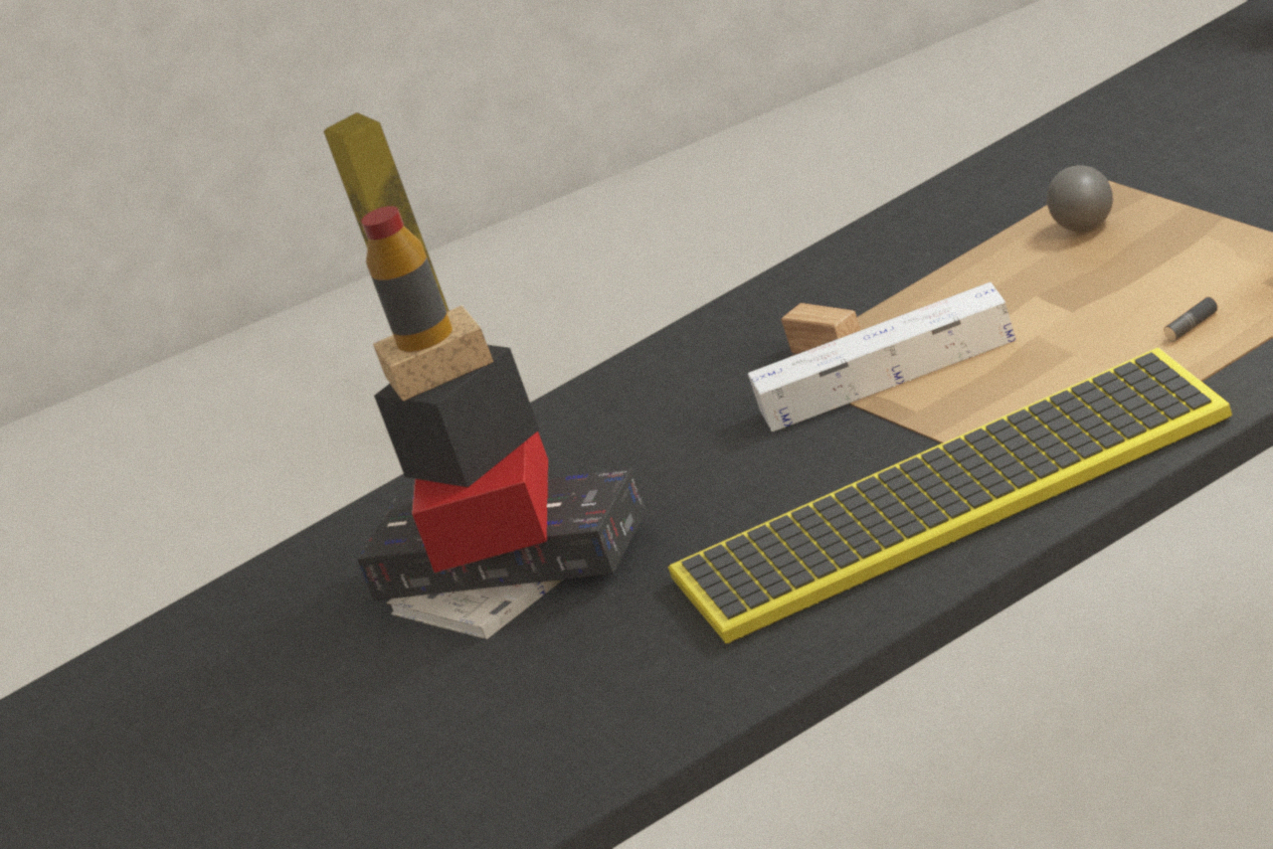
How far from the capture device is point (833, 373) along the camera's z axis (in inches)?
136.29

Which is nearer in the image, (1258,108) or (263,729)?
(263,729)

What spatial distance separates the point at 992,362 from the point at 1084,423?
0.190 meters

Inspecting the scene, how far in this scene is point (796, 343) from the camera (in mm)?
3576

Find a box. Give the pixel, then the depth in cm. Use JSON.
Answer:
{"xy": [569, 551], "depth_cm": 332.3}

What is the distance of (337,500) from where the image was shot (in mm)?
5749

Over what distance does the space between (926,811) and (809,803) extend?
0.500 feet

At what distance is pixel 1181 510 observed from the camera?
503.4 cm

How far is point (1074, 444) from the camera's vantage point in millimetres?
3262

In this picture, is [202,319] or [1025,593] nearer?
[1025,593]

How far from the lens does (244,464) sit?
5939mm

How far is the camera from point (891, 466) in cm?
332.8

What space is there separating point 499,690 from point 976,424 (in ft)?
1.477

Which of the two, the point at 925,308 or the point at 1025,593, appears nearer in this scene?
the point at 1025,593

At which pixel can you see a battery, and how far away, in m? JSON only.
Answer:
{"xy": [1190, 318], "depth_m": 3.398}

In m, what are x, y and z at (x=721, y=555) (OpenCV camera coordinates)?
(0.066, 0.102, 3.282)

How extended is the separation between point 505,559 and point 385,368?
180mm

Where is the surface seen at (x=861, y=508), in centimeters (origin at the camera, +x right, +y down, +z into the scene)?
(17.5, 6.5, 327.7)

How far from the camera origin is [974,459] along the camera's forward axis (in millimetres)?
3290
